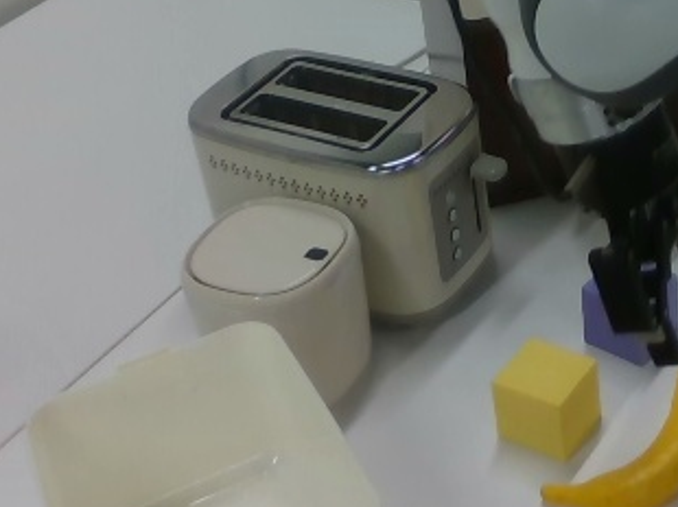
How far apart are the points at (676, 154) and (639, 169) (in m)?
0.032
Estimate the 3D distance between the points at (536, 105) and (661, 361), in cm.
19.0
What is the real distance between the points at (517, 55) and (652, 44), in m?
0.164
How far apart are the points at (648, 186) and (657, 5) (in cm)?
20.8
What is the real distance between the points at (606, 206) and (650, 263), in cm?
5.5
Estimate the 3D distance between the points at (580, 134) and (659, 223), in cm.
9.0
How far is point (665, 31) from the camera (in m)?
0.654
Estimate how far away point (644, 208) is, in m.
0.853
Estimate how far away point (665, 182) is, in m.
0.837
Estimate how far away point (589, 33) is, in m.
0.663
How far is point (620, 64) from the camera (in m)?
0.667
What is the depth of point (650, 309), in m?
0.835
